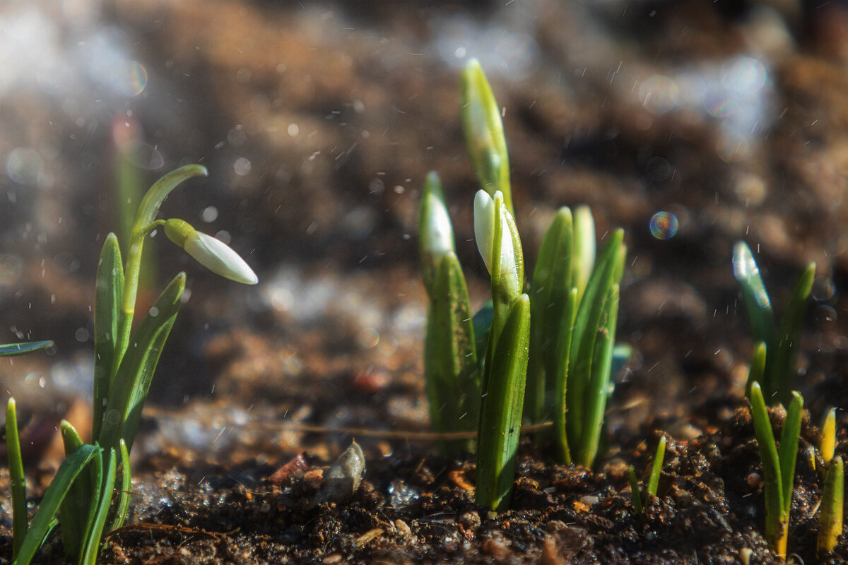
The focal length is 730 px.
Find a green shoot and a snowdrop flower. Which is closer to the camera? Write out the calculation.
Green shoot: at (446, 323), depth ≈ 16.4 cm
Snowdrop flower: at (506, 241), depth ≈ 13.9 cm
Compare the depths: 13.9 < 16.4
Answer: snowdrop flower
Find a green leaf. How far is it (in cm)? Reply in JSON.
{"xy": [588, 351], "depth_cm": 15.9}
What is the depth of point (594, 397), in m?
0.162
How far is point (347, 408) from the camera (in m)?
0.225
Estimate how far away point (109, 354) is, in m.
0.140
